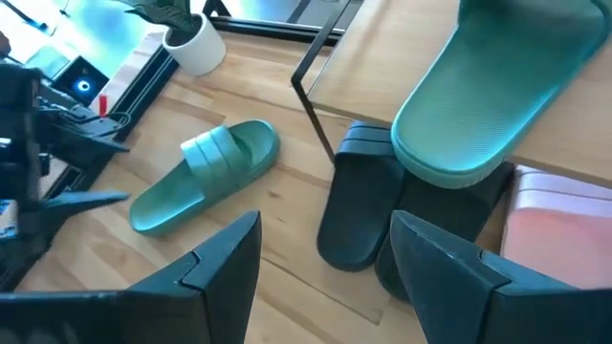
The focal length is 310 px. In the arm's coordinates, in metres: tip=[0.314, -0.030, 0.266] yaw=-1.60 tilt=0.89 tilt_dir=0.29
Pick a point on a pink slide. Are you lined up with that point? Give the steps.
Pink slide: at (557, 235)
Where the gripper would land if lowered straight down: (406, 297)
Offset right in the image: about 0.149 m
Offset up in the image: about 0.047 m
Image right, in the arm's axes = (cos(yaw), sin(yaw)) = (cos(-1.60), sin(-1.60)) = (-0.029, -1.000)
Image up, in the arm's axes = (-sin(yaw), cos(yaw)) = (1.000, -0.029)
Move = offset right * image right + offset up * image up = 0.149 * (-0.029, -1.000) + 0.047 * (1.000, -0.029) = (0.043, -0.150) m
Goal = tip + move = (0.314, -0.030) + (0.043, -0.150) = (0.357, -0.180) m
Length of the move = sqrt(0.043^2 + (-0.150)^2) = 0.156 m
Lined up (within 0.02 m)? 0.156 >= 0.02, so no
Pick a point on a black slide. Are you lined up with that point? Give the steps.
Black slide: at (370, 172)
Where the gripper would land if lowered straight down: (406, 297)
Offset right in the image: about -0.020 m
Offset up in the image: about 0.139 m
Image right, in the arm's axes = (cos(yaw), sin(yaw)) = (cos(-1.60), sin(-1.60)) = (-0.029, -1.000)
Image up, in the arm's axes = (-sin(yaw), cos(yaw)) = (1.000, -0.029)
Move = offset right * image right + offset up * image up = -0.020 * (-0.029, -1.000) + 0.139 * (1.000, -0.029) = (0.140, 0.016) m
Goal = tip + move = (0.314, -0.030) + (0.140, 0.016) = (0.454, -0.014) m
Length of the move = sqrt(0.140^2 + 0.016^2) = 0.141 m
Lined up (within 0.02 m)? 0.141 >= 0.02, so no
